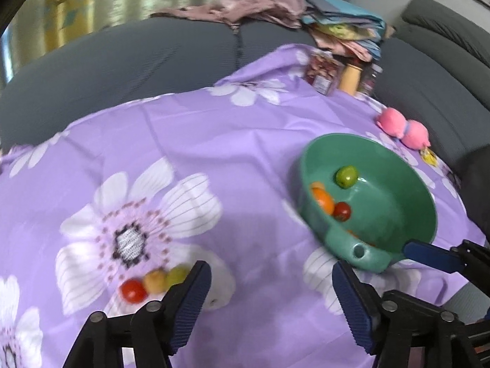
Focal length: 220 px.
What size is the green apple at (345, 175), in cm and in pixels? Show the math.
Physical span ≈ 3.4 cm
Opposite edges: (339, 169), (354, 184)
Apparent span = √((354 − 339)² + (184 − 169)²) = 21 px
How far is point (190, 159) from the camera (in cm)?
29.7
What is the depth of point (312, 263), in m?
0.218
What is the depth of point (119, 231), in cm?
19.6
